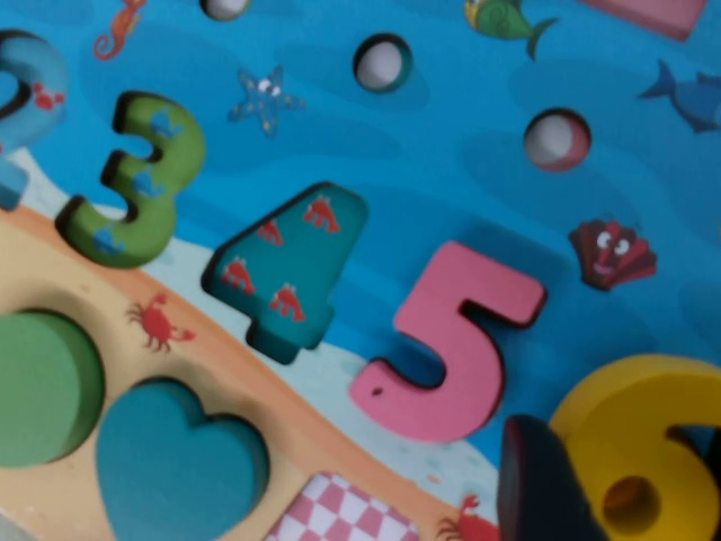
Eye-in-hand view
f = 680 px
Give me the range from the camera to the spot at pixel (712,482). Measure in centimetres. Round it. 11 centimetres
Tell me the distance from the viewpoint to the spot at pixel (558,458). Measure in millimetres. 97 millimetres
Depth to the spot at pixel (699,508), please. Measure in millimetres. 118 millimetres
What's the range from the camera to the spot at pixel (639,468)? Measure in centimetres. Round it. 12 centimetres
